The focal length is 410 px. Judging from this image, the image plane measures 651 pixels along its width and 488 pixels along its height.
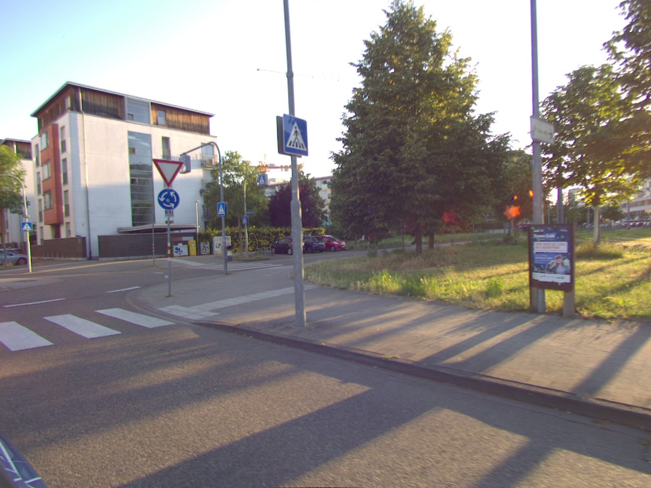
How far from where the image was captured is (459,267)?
1554 centimetres

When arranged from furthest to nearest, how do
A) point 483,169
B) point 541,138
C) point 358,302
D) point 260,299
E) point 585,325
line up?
1. point 483,169
2. point 260,299
3. point 358,302
4. point 541,138
5. point 585,325

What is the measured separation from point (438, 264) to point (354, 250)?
22597 millimetres

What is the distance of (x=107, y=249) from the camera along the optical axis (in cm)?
3144

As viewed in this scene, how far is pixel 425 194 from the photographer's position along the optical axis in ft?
49.9

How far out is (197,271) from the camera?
22.3 meters

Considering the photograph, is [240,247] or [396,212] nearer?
[396,212]

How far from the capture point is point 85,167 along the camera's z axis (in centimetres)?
3529

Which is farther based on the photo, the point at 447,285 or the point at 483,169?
the point at 483,169

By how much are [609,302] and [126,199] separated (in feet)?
128

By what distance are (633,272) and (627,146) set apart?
3.41 metres

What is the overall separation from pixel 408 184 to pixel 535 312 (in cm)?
855

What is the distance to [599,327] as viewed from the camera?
5727 millimetres

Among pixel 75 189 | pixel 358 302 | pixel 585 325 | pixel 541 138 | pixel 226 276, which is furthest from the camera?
pixel 75 189

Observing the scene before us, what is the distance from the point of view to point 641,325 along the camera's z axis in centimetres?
573

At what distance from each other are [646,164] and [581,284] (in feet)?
25.3

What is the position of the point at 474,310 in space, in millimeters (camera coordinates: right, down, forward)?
(2639, 1135, 7203)

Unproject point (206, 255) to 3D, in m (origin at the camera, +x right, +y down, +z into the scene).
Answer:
(-10.27, 0.99, 34.93)

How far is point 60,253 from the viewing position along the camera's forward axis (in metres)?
37.8

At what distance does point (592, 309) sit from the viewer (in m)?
6.47

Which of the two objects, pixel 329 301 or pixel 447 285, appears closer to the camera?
pixel 329 301

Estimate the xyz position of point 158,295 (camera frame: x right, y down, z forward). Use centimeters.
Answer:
(-501, 151, 1211)

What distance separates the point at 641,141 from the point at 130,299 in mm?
14982
